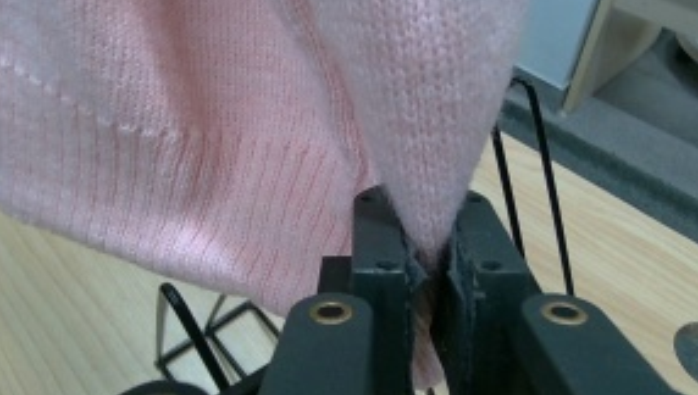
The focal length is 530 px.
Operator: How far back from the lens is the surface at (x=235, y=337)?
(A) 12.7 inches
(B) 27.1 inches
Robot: A
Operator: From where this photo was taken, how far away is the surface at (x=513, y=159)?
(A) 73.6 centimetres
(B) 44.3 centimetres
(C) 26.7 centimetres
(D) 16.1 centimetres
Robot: B
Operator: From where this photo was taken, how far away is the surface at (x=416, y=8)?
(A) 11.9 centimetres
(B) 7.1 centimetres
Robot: B
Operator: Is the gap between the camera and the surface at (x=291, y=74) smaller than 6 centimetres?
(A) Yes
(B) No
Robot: B
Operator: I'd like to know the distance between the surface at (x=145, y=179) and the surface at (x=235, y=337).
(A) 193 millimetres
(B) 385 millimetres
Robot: A
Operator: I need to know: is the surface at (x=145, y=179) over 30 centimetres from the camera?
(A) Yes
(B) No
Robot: B
